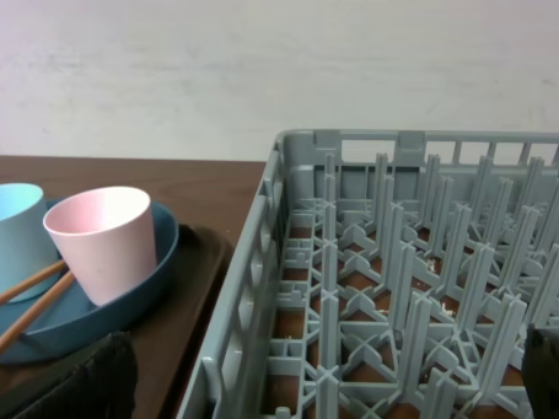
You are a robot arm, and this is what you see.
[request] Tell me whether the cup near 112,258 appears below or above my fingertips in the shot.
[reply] above
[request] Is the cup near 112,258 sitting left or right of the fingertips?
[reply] left
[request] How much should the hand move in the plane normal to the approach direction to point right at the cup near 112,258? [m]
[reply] left: 0.156; down: 0.079
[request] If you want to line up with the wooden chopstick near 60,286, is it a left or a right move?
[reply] left
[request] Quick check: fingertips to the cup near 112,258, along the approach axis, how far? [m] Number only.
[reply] 0.184
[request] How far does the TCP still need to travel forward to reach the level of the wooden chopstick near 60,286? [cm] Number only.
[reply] 18.7
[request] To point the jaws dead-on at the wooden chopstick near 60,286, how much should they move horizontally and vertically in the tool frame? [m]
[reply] left: 0.205; down: 0.106
